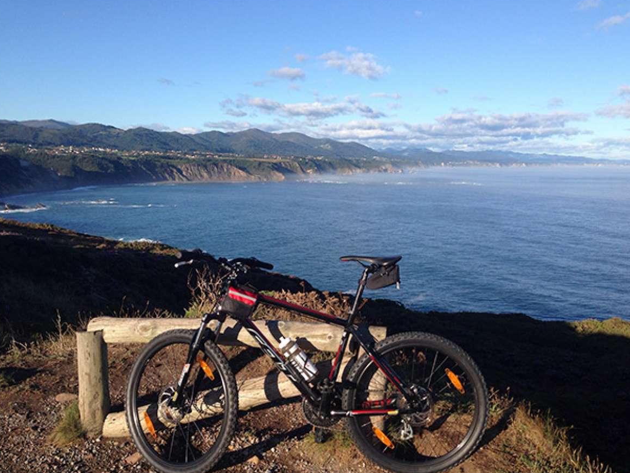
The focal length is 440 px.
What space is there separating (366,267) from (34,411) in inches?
162

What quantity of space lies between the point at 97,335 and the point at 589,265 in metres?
58.9

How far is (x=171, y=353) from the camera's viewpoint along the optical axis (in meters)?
5.38

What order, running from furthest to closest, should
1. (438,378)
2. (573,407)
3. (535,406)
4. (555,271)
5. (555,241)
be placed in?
(555,241), (555,271), (573,407), (535,406), (438,378)

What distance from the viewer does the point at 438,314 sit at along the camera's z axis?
108ft

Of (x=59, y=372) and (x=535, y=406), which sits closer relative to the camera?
(x=59, y=372)

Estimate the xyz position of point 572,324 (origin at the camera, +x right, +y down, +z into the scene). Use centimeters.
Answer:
(1839, 630, 3157)

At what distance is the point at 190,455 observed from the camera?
4.13 meters

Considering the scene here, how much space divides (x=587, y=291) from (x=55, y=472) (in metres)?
49.8

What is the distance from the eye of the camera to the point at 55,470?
389 centimetres

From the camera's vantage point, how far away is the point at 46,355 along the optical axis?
21.5 feet

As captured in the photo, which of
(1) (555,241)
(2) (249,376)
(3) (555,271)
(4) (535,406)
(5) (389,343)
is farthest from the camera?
(1) (555,241)

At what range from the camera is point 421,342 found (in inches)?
145

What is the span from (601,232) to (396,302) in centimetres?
5243

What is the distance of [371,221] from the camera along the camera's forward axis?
258 ft

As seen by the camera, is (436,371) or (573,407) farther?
(573,407)

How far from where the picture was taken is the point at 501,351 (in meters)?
24.9

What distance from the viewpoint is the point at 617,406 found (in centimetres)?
1375

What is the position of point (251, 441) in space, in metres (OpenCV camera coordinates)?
(-0.61, 1.95, 4.23)

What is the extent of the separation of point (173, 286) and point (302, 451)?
2586cm

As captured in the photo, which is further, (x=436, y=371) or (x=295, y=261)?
(x=295, y=261)

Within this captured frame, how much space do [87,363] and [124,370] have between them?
5.45ft

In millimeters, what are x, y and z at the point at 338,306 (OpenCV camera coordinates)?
(408, 1207, 7677)
